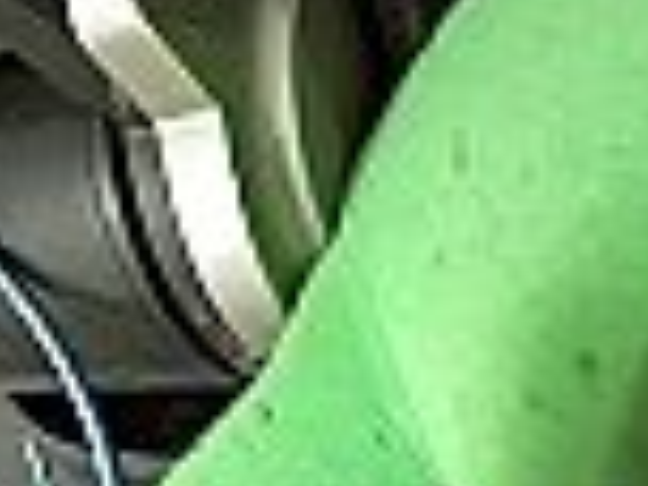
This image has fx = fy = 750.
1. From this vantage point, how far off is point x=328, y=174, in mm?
158 mm.
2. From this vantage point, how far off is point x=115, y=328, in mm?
176 mm.
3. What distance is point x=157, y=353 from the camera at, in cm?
17.9 cm.
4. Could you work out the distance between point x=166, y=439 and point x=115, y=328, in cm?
12.2 cm.
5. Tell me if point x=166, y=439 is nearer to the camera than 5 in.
No.
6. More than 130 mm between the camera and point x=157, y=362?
Yes.
